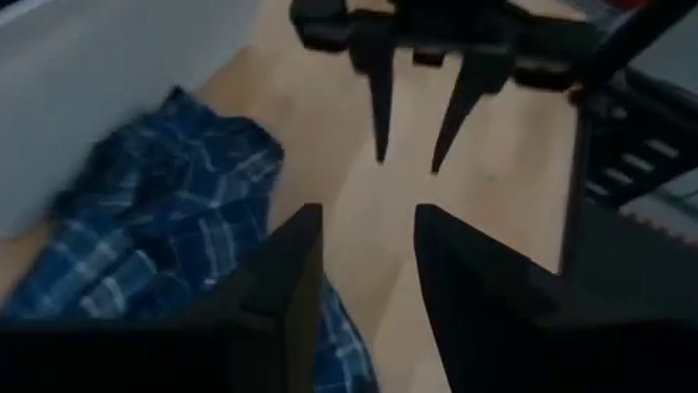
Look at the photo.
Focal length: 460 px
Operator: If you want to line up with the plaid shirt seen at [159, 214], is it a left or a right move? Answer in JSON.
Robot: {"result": "left"}
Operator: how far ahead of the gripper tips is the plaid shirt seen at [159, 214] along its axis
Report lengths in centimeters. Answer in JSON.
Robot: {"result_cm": 21.6}
